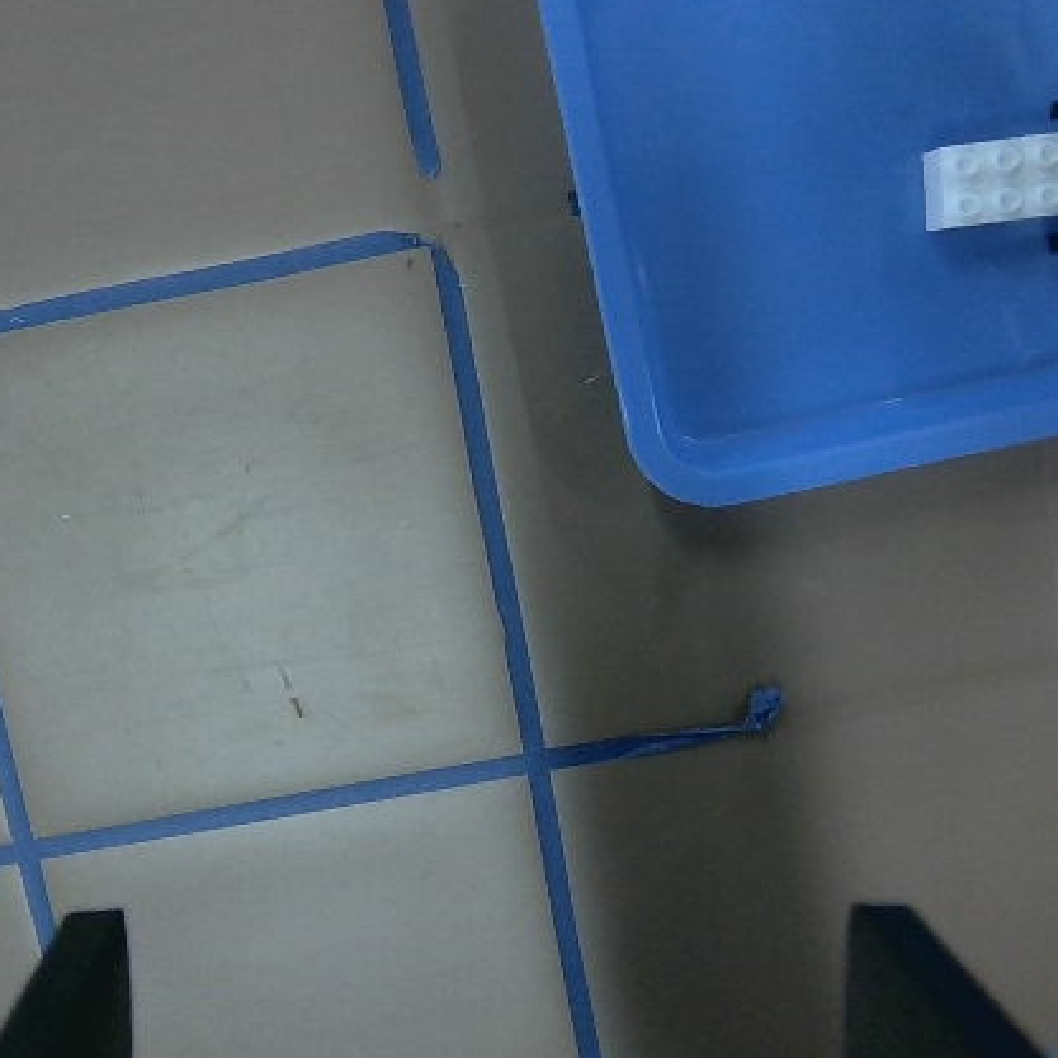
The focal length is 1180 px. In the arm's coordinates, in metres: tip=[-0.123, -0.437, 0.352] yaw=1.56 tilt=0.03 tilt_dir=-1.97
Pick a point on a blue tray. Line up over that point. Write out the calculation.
Blue tray: at (764, 49)
Where the gripper would land: (463, 547)
Error right in the picture ≈ 0.127 m
Error up in the picture ≈ 0.207 m
Picture right, in the arm's axes = (cos(yaw), sin(yaw)) = (cos(1.56), sin(1.56)) = (0.011, 1.000)
Picture up, in the arm's axes = (-sin(yaw), cos(yaw)) = (-1.000, 0.011)
Move = error right × picture right + error up × picture up = 0.127 × (0.011, 1.000) + 0.207 × (-1.000, 0.011) = (-0.206, 0.129) m
Target = tip + move = (-0.123, -0.437) + (-0.206, 0.129) = (-0.329, -0.308) m
Distance to move = √((-0.206)² + 0.129²) = 0.243 m
Lined up before the move (within 0.02 m)? 0.243 ≥ 0.02, so no
